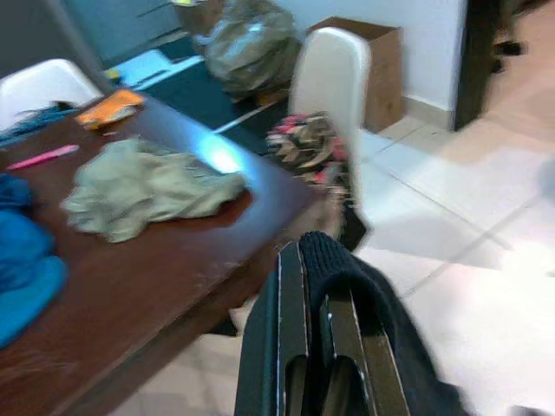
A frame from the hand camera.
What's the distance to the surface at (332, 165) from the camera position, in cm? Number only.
69
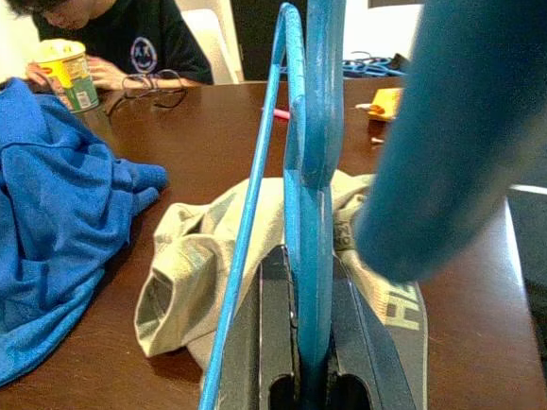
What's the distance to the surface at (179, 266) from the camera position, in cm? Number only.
22
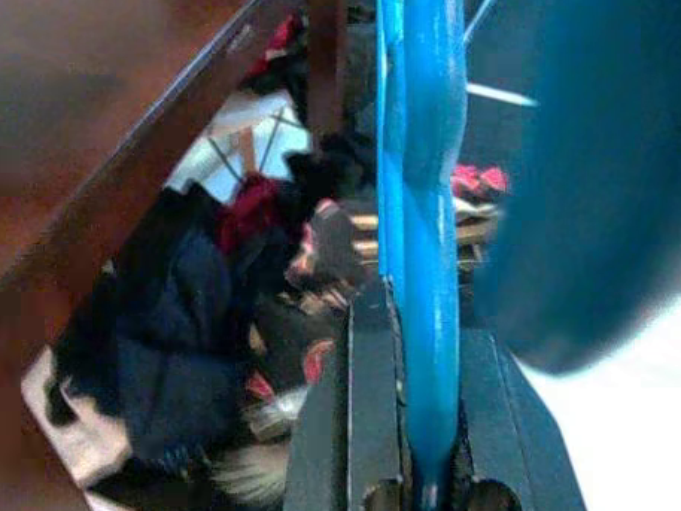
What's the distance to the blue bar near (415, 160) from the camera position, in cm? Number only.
7
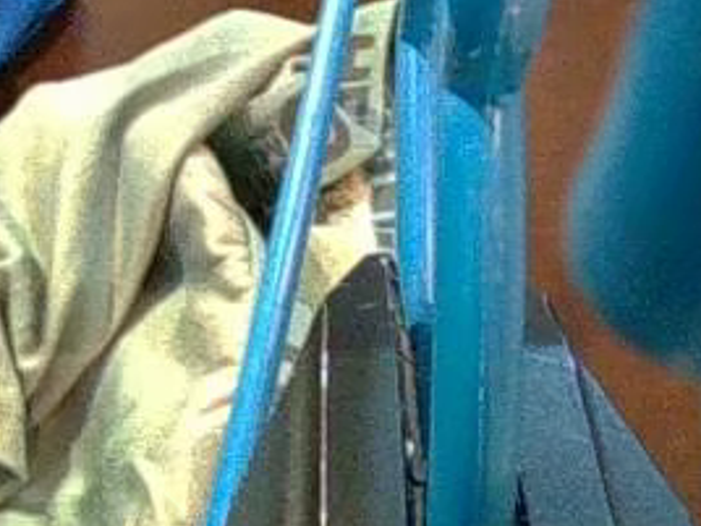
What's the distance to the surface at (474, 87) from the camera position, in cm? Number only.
6
